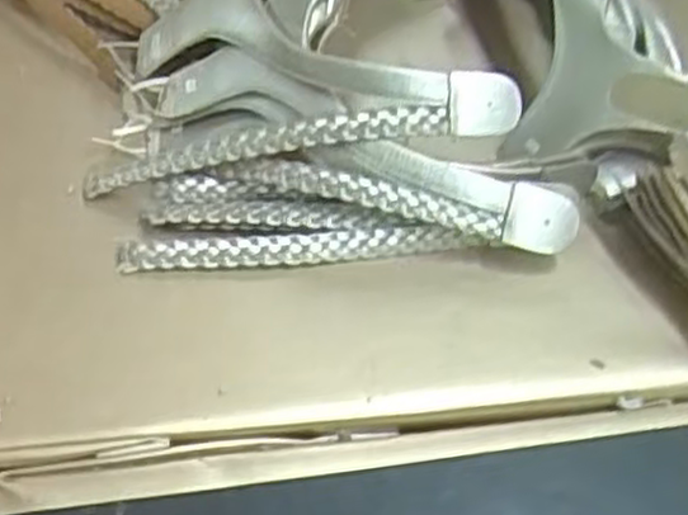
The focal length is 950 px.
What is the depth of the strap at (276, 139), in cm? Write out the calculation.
Opposite edges: (90, 177), (520, 109)
Real span ≈ 19.8 cm
Span in pixels = sqrt((520 - 90)^2 + (177 - 109)^2) = 435 px
Depth = focal length * real span / span in pixels = 950 * 19.8 / 435 = 43.2 cm
